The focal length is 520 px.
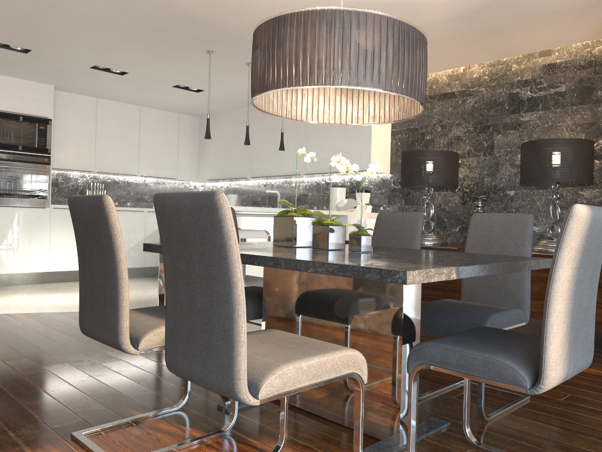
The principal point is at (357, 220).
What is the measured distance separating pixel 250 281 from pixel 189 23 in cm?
348

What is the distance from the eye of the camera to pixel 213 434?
2.10 m

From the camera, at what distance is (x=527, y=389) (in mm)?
1537

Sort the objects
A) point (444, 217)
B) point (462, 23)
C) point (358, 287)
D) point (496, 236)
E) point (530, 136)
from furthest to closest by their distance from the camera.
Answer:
point (444, 217)
point (530, 136)
point (462, 23)
point (496, 236)
point (358, 287)

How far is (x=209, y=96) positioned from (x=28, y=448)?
5550mm

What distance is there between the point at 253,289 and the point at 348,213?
2.72 m

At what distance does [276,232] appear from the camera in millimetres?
2564

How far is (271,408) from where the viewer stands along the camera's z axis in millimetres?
2451

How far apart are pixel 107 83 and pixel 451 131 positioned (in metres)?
4.23

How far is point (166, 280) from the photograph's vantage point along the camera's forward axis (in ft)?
5.18

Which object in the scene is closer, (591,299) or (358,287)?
(591,299)

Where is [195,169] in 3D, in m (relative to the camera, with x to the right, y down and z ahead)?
(-2.60, -0.83, 8.28)

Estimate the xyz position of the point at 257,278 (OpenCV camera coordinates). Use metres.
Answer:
(-1.31, 0.75, 6.71)

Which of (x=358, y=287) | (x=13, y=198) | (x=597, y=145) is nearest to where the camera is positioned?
(x=358, y=287)

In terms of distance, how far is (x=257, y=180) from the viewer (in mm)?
7786

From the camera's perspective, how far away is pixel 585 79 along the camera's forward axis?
4.64 meters

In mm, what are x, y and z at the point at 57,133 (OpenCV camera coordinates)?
(-3944, -1148, 6788)

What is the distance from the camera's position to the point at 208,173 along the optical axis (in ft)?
26.5

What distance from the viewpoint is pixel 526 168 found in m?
4.39

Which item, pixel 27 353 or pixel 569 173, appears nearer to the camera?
pixel 27 353

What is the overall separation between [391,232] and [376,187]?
296 cm

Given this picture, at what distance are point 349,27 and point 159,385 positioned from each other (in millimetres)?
2048
